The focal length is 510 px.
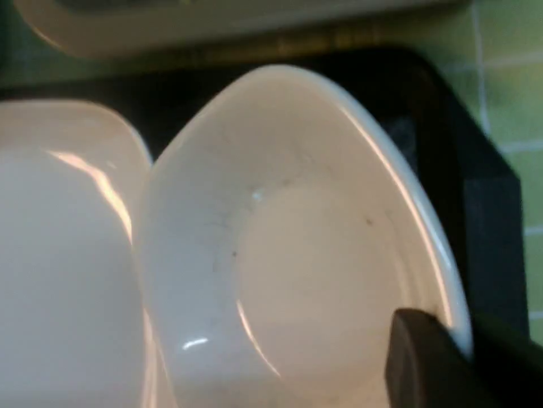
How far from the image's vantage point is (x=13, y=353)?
283 mm

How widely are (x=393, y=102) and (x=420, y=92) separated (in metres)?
0.014

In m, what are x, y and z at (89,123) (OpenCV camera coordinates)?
(-0.093, -0.041, 0.259)

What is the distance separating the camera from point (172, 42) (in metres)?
0.189

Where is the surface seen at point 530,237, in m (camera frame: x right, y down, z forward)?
(0.129, 0.017, 0.264)

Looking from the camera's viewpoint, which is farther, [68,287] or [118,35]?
[68,287]

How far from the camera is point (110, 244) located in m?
0.277

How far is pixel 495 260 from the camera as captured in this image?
237 mm

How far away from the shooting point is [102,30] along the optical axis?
0.189m

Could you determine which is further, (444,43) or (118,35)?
(444,43)

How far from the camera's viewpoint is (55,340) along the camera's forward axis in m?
0.281

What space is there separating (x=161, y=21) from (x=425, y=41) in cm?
14.4

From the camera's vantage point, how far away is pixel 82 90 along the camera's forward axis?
0.914ft

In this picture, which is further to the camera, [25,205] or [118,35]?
[25,205]

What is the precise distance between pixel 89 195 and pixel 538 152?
234 mm

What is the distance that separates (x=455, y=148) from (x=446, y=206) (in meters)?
0.028

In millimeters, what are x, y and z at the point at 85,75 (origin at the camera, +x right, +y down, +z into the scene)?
(-103, -71, 282)

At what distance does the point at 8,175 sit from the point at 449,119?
0.235m

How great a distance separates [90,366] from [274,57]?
19.4cm

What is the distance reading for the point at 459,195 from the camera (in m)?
0.239

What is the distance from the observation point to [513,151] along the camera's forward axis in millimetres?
265

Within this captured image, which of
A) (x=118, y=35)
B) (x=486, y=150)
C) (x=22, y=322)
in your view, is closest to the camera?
(x=118, y=35)

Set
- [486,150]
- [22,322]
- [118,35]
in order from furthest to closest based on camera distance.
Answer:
[22,322]
[486,150]
[118,35]
